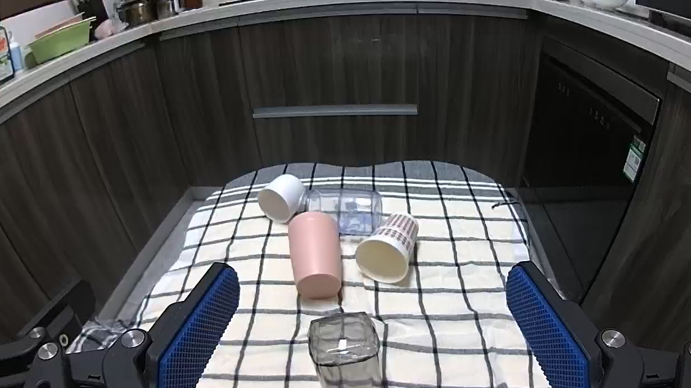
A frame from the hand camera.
**Question:** which way does the checked cloth near (452, 323) need to move to get to the pink cup near (314, 252)? left or right?
**Answer:** left

**Question:** Consider the white cup near (281, 198). Is the striped cup near (388, 247) to its right or its left in the image?
**Answer:** right

**Question:** Is the striped cup near (388, 247) narrow enough to fit in the gripper, which opens to 2 inches? (yes/no)
**Answer:** no

**Question:** Vertically in the image, from the white cup near (281, 198) to the checked cloth near (452, 323): up or down?
**Answer:** down

